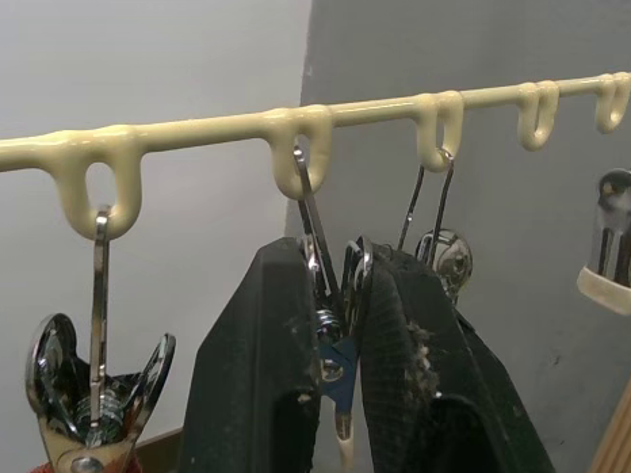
Q1. please estimate depth for pixel (229, 125)
[1] 100 mm [2] 51 mm
A1. 1

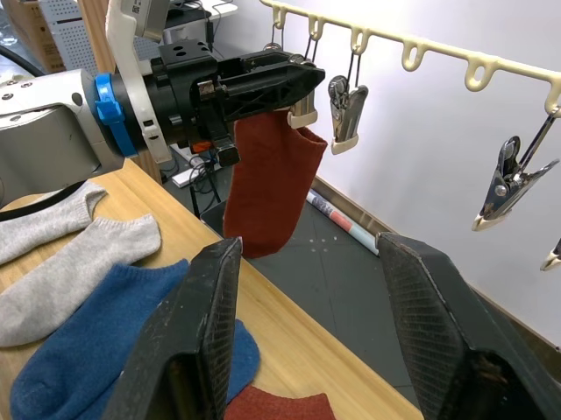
Q2. please estimate depth for pixel (390, 286)
[1] 133 mm [2] 188 mm [3] 94 mm
A2. 3

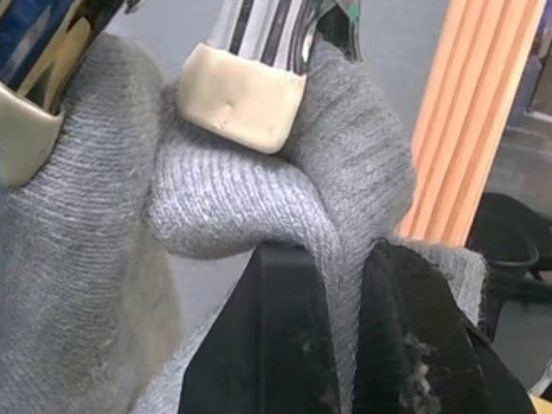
Q3. please estimate depth for pixel (297, 243)
[1] 168 mm [2] 28 mm [3] 51 mm [4] 92 mm
A3. 4

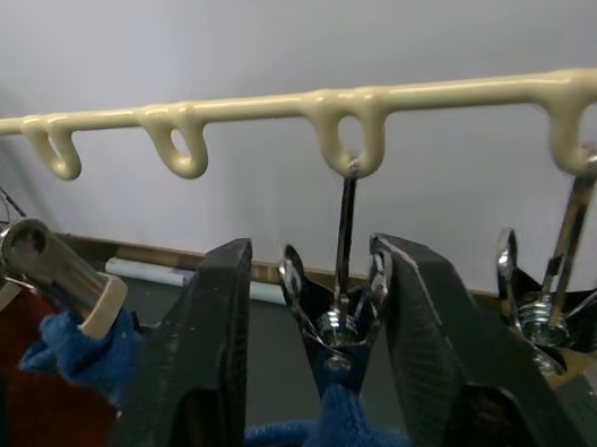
Q4. please estimate depth for the silver clip near (339, 324)
[1] 175 mm [2] 58 mm [3] 101 mm
A4. 3

